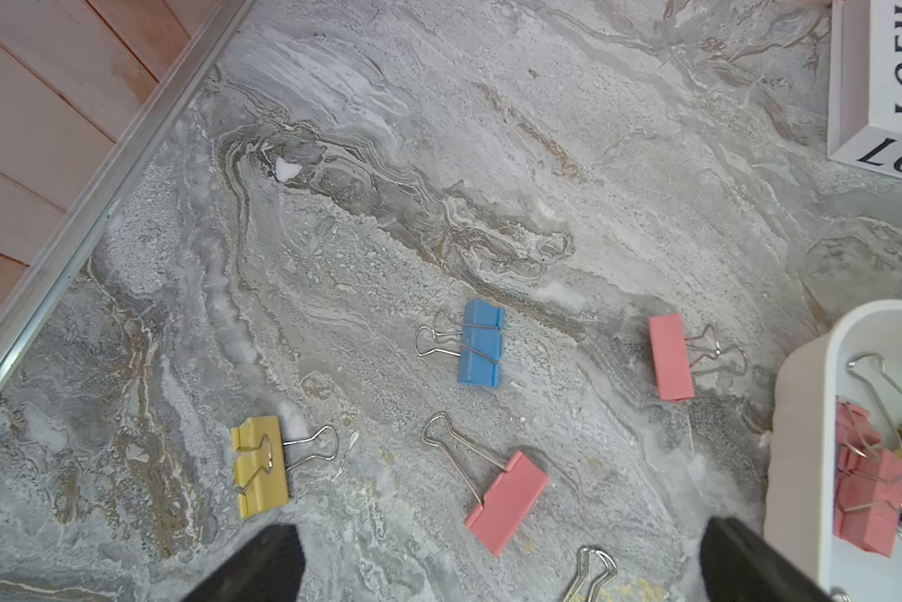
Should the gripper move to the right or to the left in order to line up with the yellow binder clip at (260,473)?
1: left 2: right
1
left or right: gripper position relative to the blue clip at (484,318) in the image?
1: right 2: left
1
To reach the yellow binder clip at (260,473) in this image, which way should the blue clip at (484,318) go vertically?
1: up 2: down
2
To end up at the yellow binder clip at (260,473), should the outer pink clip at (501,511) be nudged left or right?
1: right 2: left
2
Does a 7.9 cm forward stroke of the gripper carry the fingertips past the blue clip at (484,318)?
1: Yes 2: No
2
